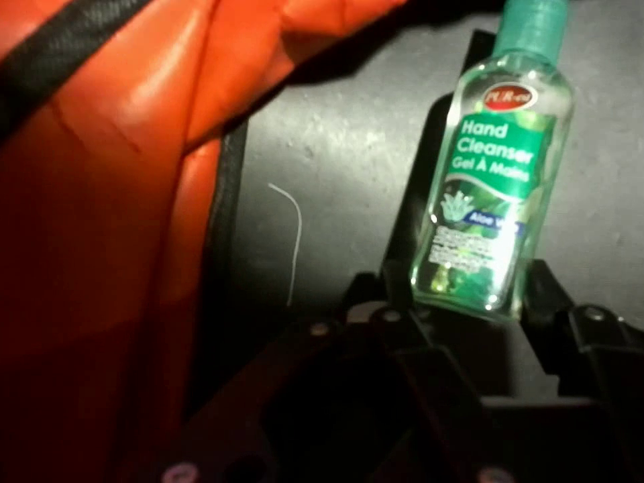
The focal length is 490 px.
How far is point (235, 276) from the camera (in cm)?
18.9
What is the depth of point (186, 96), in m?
0.148
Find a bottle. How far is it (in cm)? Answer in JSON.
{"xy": [512, 101], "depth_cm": 14.9}
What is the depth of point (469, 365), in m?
0.203
